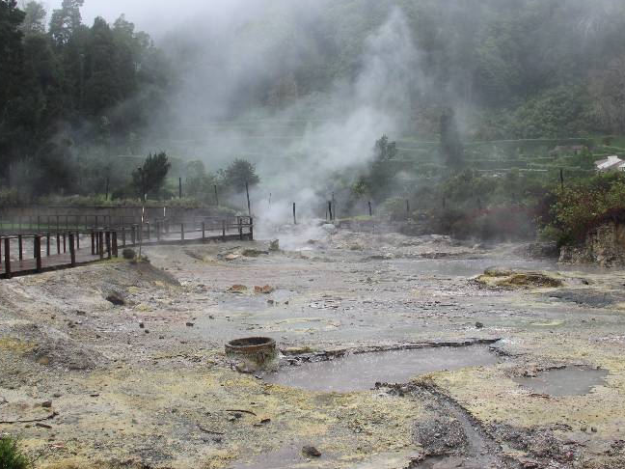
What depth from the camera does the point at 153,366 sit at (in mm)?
8700

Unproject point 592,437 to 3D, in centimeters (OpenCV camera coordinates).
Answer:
(246, 178, 610)

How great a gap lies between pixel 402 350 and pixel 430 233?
103ft

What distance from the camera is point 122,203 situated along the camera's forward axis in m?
42.9

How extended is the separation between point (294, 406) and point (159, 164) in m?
40.9

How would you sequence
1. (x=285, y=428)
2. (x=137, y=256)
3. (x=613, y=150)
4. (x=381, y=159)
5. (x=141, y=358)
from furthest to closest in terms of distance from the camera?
(x=613, y=150), (x=381, y=159), (x=137, y=256), (x=141, y=358), (x=285, y=428)

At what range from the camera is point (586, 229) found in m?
26.4

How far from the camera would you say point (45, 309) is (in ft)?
39.4

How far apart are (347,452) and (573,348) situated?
5.22 m

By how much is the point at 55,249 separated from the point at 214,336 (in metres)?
17.4

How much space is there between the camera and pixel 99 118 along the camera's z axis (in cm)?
7275

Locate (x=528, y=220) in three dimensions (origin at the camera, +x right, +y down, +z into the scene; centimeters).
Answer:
(1104, -72, 3533)

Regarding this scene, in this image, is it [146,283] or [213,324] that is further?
[146,283]

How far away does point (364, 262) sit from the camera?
93.9 ft

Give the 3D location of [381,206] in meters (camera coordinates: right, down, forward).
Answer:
(5.45, -2.26, 54.29)

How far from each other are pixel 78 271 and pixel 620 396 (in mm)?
12314

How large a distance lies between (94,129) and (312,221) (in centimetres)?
3337

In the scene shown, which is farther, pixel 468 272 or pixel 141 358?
pixel 468 272

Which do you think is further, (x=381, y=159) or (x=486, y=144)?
(x=486, y=144)

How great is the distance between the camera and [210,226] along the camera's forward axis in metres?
40.2

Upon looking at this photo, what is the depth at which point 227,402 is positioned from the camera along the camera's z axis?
724 centimetres

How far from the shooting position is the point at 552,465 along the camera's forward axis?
5.57 metres

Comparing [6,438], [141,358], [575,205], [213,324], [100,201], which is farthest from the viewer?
[100,201]
